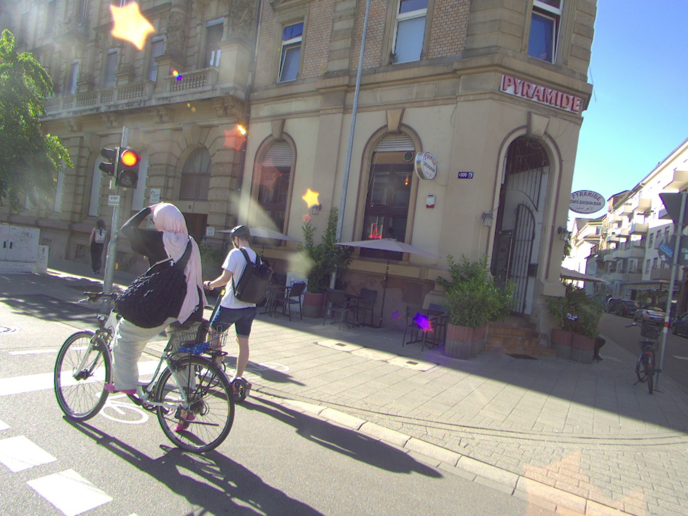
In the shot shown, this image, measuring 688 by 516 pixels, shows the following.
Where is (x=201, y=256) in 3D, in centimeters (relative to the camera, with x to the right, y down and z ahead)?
(-110, -1, 330)

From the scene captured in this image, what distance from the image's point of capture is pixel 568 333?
9.82 metres

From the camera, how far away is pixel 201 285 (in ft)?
11.1

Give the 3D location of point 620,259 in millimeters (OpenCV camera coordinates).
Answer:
(37014, 165, 56387)

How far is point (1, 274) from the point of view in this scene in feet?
42.6

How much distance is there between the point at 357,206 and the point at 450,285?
11.0 feet

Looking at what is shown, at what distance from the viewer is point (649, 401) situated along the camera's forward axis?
703cm

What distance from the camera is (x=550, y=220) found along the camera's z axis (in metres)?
10.3

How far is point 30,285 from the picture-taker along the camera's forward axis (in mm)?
11066

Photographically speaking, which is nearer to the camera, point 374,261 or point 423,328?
point 423,328

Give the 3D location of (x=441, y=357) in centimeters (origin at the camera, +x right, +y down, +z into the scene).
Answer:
(187, 184, 805)

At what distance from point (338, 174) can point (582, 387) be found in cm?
777

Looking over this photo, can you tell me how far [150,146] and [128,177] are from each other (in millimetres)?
9535

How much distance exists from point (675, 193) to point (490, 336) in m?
4.48

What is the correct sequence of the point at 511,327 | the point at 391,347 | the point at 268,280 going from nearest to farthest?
the point at 268,280
the point at 391,347
the point at 511,327

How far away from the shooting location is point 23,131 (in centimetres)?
1452

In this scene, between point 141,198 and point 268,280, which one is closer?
point 268,280

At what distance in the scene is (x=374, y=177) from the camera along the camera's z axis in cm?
1186

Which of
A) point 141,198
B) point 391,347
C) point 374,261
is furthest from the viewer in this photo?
point 141,198

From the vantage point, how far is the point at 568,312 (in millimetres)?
9972

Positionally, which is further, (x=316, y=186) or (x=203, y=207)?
(x=203, y=207)

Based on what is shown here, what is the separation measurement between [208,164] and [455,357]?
11.4 metres

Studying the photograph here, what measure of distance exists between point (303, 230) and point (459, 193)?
476 cm
